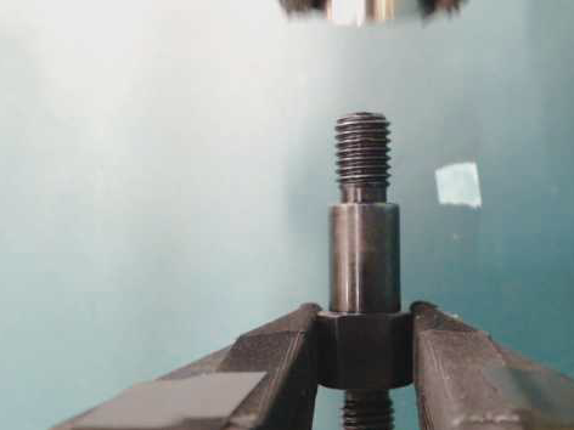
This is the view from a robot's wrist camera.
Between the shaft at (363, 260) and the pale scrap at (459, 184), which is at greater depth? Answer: I'd go with the pale scrap.
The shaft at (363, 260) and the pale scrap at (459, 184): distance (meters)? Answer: About 0.060m, straight-line.
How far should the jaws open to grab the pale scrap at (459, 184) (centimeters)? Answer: About 1.1cm, judging by the image.
